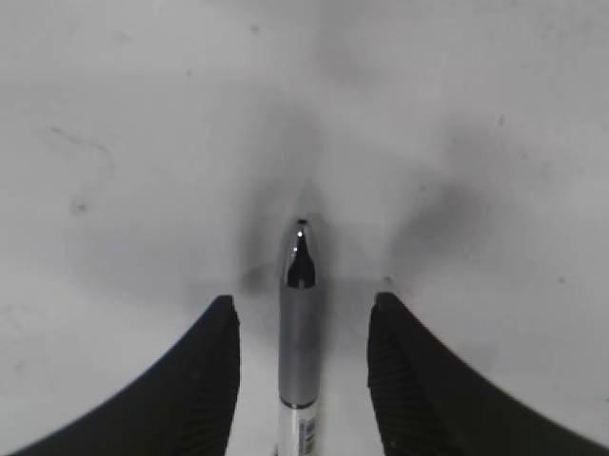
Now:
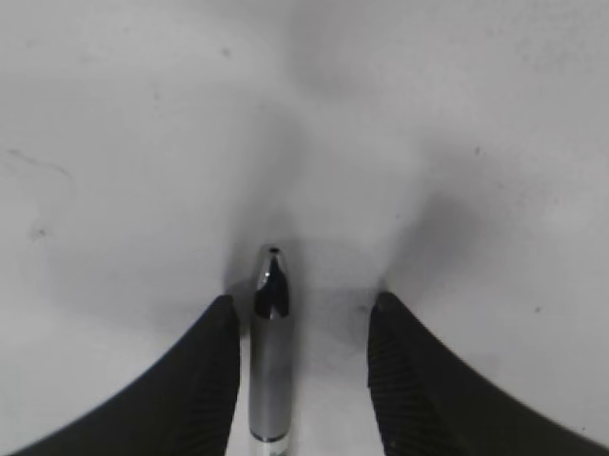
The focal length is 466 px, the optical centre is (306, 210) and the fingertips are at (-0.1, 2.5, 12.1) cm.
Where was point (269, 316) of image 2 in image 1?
[298, 286]
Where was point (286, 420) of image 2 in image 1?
[315, 389]
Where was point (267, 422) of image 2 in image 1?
[297, 389]
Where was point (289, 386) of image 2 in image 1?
[317, 355]
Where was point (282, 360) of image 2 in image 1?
[310, 329]
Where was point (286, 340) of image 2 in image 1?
[314, 310]
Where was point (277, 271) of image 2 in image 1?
[304, 243]
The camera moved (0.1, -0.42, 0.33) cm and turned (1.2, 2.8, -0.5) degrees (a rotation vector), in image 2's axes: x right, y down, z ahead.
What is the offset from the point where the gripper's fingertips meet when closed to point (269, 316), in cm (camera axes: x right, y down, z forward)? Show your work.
Match in image 1: (298, 286)
Lens distortion: small
With the camera's turn undone = (298, 286) rotated by (-1.2, -2.8, 0.5) degrees = (274, 296)
Disparity in y = 296 - 316 = -20 px
Pixels from centre = 296 - 210 = 86 px
Depth = (focal length · move down - pixels from centre · move ahead) / disparity = (466 · (-0.42) - 86 · 0.33) / (-20) = (-195.72 - 28.38) / (-20) = -224.1 / (-20) = 11.2 cm
Right of the camera = (x - centre x) · depth / focal length = (269 - 306) · 11.2 / 466 = -0.9 cm
Down from the camera = (y - centre y) · depth / focal length = (316 - 210) · 11.2 / 466 = 2.5 cm
Offset = (right, down, depth) - fingertips = (-0.9, 2.5, 11.2) - (-0.1, 2.5, 12.1) = (-0.8, 0.0, -0.9) cm
Between the fingers? yes
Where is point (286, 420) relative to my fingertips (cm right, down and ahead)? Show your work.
Match in image 1: (315, 389)
Lens distortion: small
With the camera's turn undone = (315, 389) rotated by (-1.2, -2.8, 0.5) degrees = (291, 400)
Disparity in y = 400 - 420 = -20 px
Pixels from centre = 400 - 210 = 190 px
Depth = (focal length · move down - pixels from centre · move ahead) / disparity = (466 · (-0.42) - 190 · 0.33) / (-20) = (-195.72 - 62.7) / (-20) = -258.42 / (-20) = 12.9 cm
Right of the camera = (x - centre x) · depth / focal length = (286 - 306) · 12.9 / 466 = -0.6 cm
Down from the camera = (y - centre y) · depth / focal length = (420 - 210) · 12.9 / 466 = 5.8 cm
Offset = (right, down, depth) - fingertips = (-0.6, 5.8, 12.9) - (-0.1, 2.5, 12.1) = (-0.5, 3.3, 0.8) cm
Between the fingers? no
